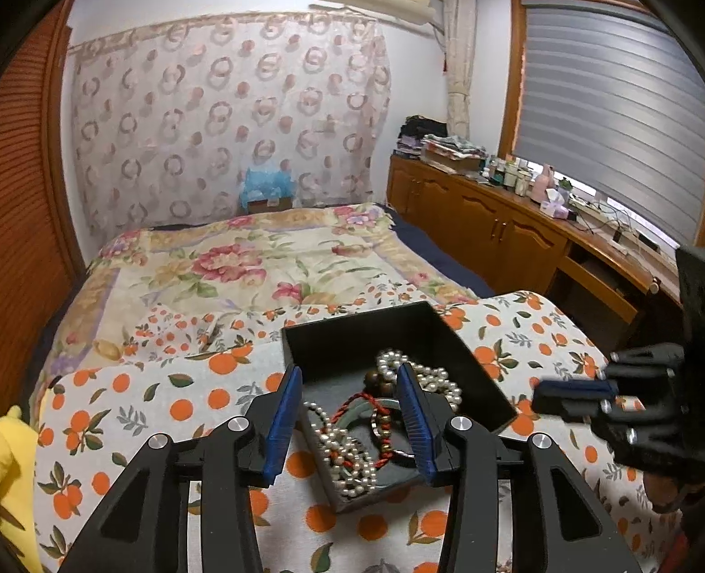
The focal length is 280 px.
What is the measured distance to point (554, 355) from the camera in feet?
0.89

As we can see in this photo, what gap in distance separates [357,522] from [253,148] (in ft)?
6.59

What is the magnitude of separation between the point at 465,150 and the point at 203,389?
1765 mm

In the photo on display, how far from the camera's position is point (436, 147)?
5.246 feet

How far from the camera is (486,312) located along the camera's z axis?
1.077 feet

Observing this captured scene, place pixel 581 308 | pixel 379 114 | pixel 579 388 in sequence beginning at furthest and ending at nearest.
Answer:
pixel 379 114, pixel 581 308, pixel 579 388

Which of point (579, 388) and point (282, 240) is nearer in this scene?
point (579, 388)

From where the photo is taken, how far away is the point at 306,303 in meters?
0.76

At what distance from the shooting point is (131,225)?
58.22 inches

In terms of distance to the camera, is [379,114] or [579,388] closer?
[579,388]

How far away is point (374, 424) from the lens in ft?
0.60

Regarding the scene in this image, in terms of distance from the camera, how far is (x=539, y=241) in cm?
111.7

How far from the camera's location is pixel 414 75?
1722mm

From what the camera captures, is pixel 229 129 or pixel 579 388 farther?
pixel 229 129

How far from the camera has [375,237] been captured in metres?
1.20

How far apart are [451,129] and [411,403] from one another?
2213 millimetres

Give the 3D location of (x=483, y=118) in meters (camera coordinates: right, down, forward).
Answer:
(0.966, -1.257, 1.624)

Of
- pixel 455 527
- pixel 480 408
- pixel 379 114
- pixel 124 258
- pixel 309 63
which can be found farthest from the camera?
pixel 379 114

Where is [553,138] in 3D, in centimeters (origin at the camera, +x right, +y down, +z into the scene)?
(126.5, -95.6, 122.8)

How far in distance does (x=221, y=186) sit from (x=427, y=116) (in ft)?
5.56

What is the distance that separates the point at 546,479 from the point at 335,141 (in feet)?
6.93

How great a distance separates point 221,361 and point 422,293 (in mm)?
706

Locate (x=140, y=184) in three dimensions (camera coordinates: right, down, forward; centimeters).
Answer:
(-141.6, -71.2, 138.0)
